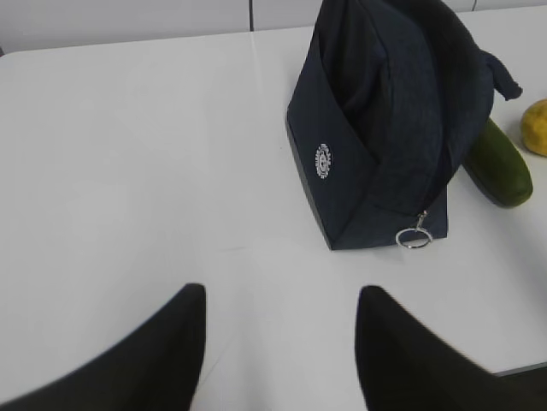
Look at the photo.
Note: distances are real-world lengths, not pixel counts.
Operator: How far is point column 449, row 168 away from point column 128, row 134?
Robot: I get 14 in.
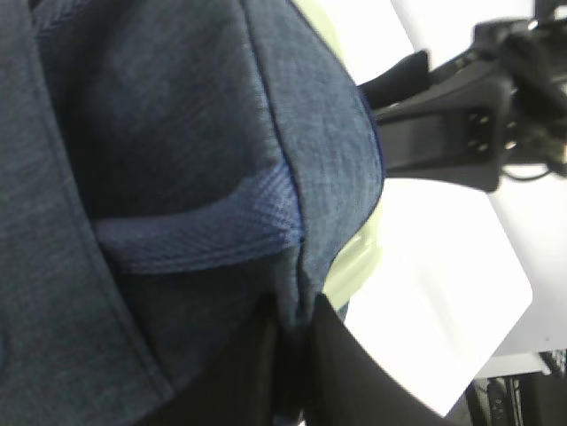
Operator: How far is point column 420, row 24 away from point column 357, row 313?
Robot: I get 21 in.
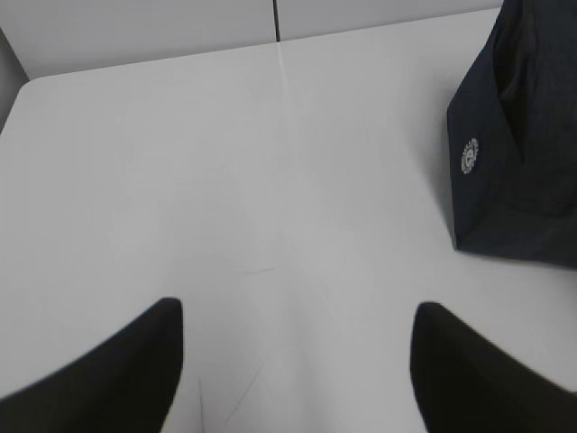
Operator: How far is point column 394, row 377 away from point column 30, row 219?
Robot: I get 15 in.
